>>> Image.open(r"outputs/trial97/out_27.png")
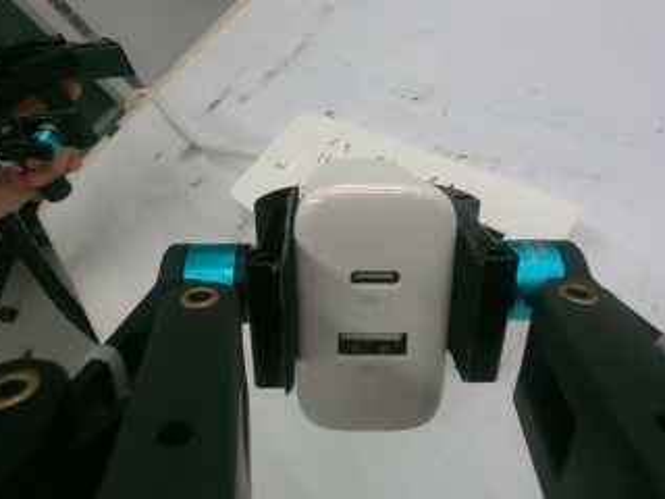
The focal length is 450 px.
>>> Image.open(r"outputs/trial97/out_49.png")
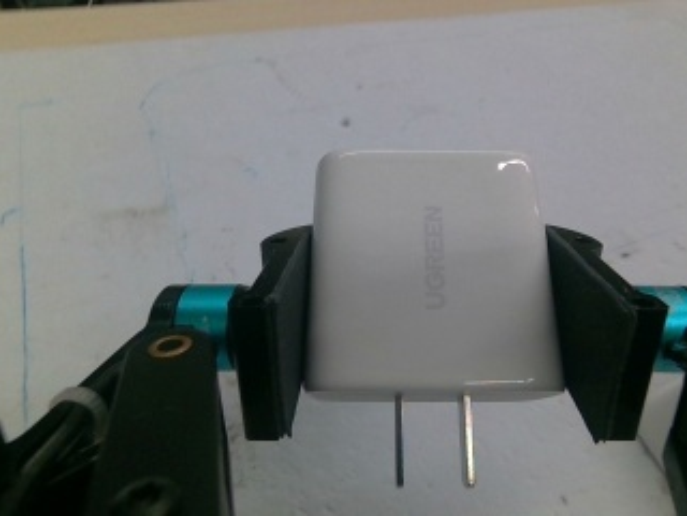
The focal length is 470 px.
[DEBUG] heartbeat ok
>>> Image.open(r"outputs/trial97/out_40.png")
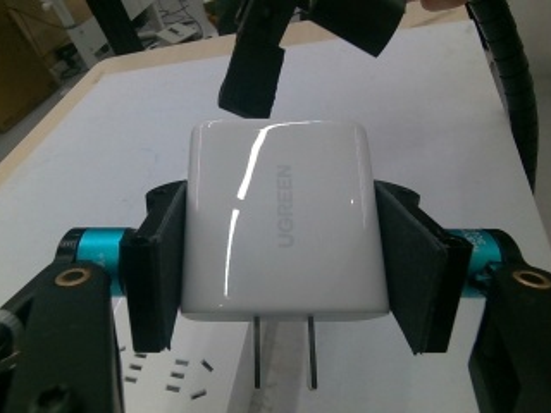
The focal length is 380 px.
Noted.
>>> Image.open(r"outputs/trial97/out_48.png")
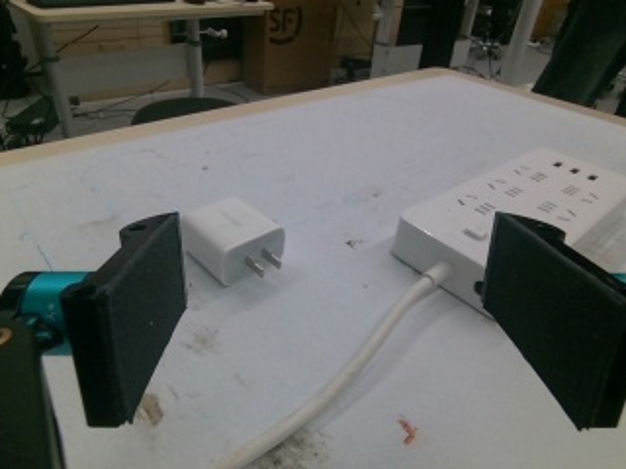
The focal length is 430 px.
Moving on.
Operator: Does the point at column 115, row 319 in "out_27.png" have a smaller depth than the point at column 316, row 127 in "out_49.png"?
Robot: no
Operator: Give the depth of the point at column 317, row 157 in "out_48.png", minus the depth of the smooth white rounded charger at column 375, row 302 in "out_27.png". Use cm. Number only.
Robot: 31.5
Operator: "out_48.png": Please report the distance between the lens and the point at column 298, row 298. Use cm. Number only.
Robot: 25.0
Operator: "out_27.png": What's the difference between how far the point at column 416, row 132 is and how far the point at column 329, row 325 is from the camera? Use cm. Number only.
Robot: 21.5
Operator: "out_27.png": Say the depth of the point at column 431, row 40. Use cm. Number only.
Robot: 36.0
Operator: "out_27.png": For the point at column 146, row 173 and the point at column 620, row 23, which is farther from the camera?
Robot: point at column 146, row 173
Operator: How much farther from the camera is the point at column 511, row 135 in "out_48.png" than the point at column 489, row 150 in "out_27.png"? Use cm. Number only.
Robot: 22.9
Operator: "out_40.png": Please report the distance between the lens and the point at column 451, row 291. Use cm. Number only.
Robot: 7.3
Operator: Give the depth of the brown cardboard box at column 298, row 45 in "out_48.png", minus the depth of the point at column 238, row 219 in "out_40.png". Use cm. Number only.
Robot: 255.1
